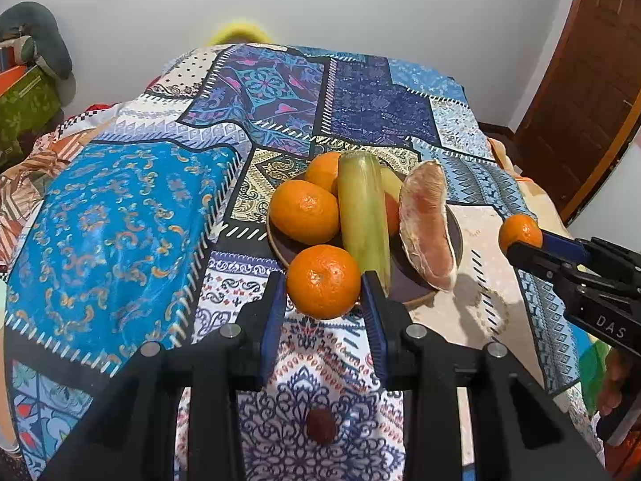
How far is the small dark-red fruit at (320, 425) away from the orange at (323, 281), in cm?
11.5 cm
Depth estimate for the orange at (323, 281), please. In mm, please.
111 mm
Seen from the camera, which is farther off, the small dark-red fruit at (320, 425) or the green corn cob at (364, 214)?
the green corn cob
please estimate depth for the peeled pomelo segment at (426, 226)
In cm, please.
21.1 cm
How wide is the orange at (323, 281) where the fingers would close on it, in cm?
3.2 cm
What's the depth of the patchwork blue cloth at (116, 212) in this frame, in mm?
188 mm
